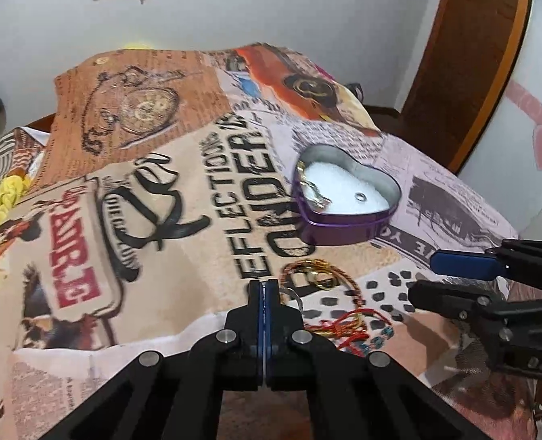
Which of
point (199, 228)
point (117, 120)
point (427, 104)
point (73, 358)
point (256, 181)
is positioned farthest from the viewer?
point (427, 104)

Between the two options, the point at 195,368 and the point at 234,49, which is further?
the point at 234,49

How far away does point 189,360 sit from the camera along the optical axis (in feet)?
0.218

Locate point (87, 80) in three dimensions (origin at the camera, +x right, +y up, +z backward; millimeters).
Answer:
(-390, 304, -358)

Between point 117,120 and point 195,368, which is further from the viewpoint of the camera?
point 117,120

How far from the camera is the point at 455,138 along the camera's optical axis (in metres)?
1.404

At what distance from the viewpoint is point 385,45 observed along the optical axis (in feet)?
4.491

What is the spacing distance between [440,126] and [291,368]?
209.8 centimetres

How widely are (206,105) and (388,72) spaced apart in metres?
1.874

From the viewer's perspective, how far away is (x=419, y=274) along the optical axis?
17.4 cm

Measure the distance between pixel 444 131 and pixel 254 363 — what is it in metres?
2.087

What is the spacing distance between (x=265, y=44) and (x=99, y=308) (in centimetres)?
80.2

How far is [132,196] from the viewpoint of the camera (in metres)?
0.209

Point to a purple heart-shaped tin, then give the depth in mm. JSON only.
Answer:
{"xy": [338, 229], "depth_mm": 177}

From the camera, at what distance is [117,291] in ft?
0.499

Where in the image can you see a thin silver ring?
[289, 299]

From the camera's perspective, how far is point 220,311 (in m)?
0.129

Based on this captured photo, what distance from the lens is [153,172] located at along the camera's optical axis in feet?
0.796

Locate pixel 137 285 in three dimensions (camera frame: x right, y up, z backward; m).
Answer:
(-0.094, -0.046, -0.153)

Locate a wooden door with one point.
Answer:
(465, 66)

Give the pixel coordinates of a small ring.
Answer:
[360,196]
